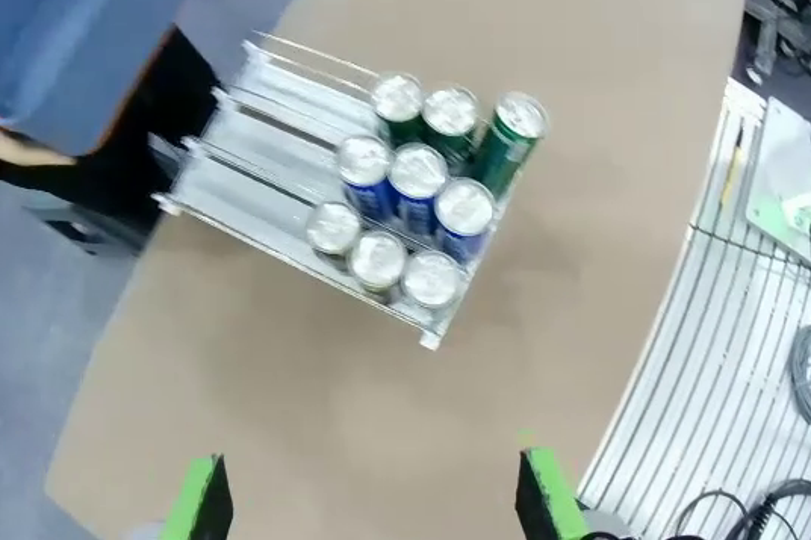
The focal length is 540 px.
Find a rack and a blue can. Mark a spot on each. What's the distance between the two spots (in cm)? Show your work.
Rack: at (253, 176), depth ≈ 64.8 cm
Blue can: at (363, 159), depth ≈ 49.2 cm
Gap across the image ≈ 14.1 cm
Depth gap = 64.8 − 49.2 = 15.6 cm
Distance = √(gap across the image² + depth gap²) = √(14.1² + 15.6²) = 21.0 cm
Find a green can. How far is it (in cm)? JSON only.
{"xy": [518, 123], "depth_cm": 47.5}
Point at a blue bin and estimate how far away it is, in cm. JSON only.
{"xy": [61, 27], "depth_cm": 42.8}
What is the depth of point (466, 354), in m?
0.598
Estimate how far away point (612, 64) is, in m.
0.626
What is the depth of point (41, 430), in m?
1.556
